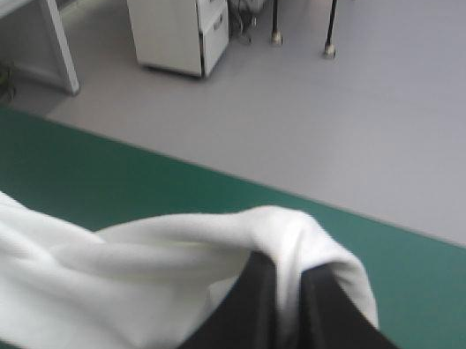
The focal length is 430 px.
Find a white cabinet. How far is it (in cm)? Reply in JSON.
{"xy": [176, 18], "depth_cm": 220.8}
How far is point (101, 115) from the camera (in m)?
2.157
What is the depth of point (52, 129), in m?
0.891
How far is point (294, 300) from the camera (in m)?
0.103
